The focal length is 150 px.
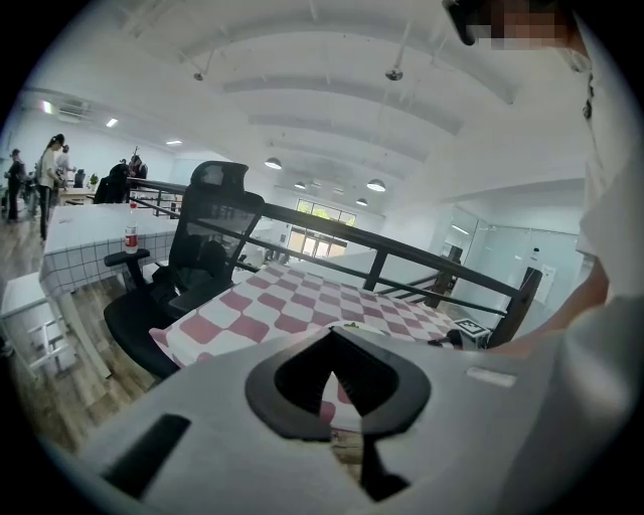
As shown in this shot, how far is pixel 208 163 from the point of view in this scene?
60.1cm

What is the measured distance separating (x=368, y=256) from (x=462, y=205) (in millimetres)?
2977

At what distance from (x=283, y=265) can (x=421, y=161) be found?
15.504ft

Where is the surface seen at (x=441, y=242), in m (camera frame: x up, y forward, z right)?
(0.337, 3.035, 2.665)

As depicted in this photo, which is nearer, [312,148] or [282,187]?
[312,148]

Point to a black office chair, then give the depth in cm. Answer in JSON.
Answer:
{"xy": [190, 272], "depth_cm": 62.8}

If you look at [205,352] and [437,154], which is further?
[437,154]

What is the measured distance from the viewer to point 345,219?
631.1 cm

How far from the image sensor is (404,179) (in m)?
4.43

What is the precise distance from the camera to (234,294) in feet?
1.39

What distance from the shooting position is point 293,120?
3.20m

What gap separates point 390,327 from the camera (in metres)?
0.50

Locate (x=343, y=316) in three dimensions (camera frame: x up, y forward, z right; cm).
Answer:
(-20.3, 50.0, 5.9)

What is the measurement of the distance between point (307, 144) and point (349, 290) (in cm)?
507.3

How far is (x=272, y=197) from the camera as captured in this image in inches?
248.01

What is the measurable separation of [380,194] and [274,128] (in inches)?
169.96

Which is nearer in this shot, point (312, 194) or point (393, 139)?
point (393, 139)

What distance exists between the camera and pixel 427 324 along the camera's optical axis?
1.888 ft
